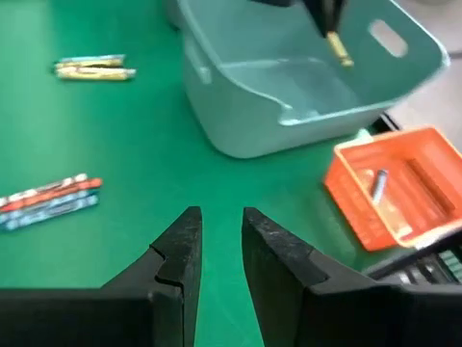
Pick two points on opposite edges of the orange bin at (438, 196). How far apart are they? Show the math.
Actual span: about 12.2 cm
Opposite edges: (387, 133), (435, 239)
Apparent span = sqrt((435 - 387)^2 + (239 - 133)^2) = 116 px
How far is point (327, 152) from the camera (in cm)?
39.3
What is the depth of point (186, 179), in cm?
34.0
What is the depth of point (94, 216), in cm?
30.0
